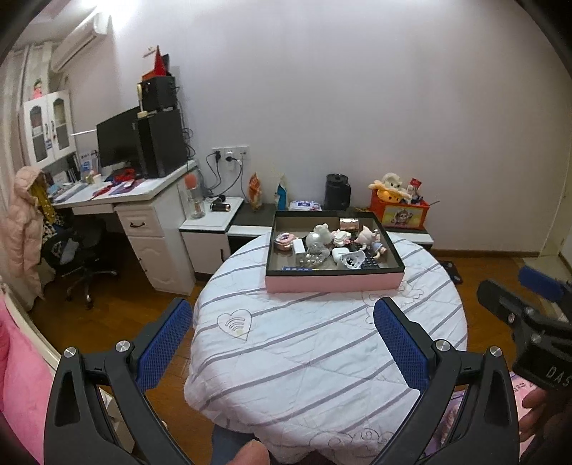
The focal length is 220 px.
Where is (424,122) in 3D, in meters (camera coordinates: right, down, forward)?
(0.880, -0.693, 1.012)

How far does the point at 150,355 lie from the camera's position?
66 mm

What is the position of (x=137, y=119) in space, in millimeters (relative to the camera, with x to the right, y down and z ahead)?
(-783, -633, 890)

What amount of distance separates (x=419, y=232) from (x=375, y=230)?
792 mm

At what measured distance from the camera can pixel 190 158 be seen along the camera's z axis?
1345 mm

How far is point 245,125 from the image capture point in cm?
119.8

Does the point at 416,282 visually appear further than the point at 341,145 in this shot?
No

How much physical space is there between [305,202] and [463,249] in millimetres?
1489

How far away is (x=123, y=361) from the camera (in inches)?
2.13

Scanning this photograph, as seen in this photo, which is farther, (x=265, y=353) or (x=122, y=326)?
(x=122, y=326)

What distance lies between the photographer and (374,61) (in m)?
0.872

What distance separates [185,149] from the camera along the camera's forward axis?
1223mm

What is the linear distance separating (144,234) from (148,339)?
119.4cm

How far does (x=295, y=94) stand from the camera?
1.064 meters

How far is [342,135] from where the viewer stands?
116.0 centimetres

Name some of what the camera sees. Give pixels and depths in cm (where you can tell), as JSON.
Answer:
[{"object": "doll", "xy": [370, 238], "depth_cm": 48.9}, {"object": "white desk", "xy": [118, 199], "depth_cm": 93.2}, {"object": "office chair", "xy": [82, 258]}, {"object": "black remote", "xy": [370, 263], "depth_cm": 45.6}, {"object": "striped white cloth", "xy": [315, 343], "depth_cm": 33.1}, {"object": "pink case", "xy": [349, 224], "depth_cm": 55.6}]

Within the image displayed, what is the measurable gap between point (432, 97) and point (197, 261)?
1.827 m

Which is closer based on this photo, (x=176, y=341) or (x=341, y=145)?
(x=176, y=341)
